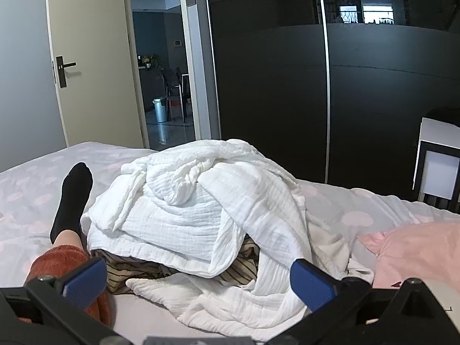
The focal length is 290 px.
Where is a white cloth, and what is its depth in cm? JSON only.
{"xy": [182, 208], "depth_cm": 42.3}
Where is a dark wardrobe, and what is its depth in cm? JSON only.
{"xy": [331, 69], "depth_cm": 134.4}
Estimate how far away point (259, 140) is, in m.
1.88
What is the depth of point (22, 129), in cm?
184.9
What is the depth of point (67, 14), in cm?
180.8
